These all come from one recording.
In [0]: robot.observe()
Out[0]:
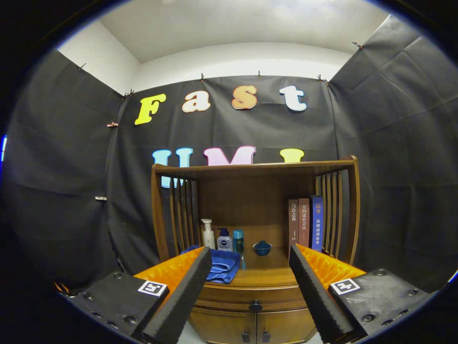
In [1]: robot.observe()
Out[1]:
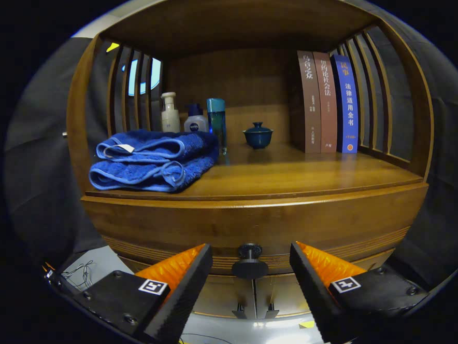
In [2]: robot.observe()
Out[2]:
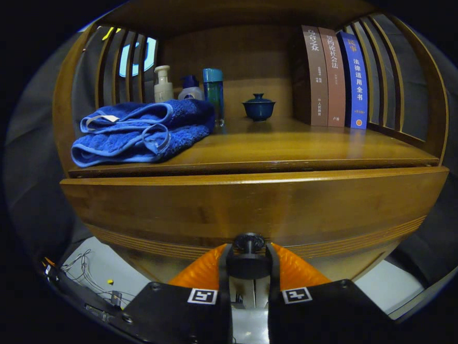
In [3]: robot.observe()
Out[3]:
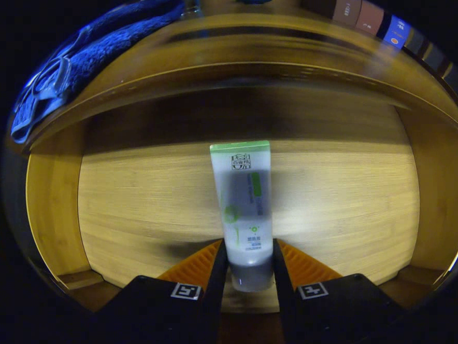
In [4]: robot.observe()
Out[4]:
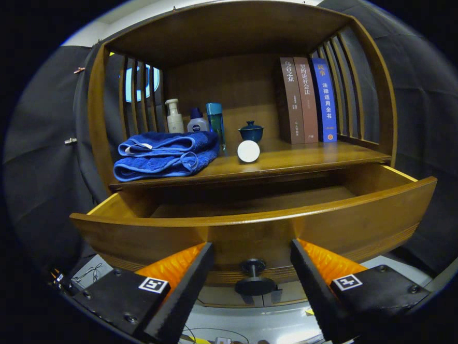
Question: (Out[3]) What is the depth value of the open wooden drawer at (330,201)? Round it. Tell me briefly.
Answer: I'd estimate 14 centimeters.

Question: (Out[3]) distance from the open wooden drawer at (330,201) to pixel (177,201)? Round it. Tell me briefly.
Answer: Around 14 centimeters.

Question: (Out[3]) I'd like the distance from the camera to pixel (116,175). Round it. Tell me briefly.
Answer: It's 17 centimeters away.

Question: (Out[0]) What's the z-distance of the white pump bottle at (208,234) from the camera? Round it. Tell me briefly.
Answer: I'd say 61 centimeters.

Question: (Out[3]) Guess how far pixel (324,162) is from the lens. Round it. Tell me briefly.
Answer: It's about 14 centimeters away.

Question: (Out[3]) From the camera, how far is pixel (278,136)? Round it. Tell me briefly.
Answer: Roughly 15 centimeters.

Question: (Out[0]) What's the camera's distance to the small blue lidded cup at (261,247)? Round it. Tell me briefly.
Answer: Around 58 centimeters.

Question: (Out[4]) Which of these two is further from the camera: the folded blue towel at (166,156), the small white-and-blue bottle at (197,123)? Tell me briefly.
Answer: It would be the small white-and-blue bottle.

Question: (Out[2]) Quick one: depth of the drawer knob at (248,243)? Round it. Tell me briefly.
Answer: I'd say 12 centimeters.

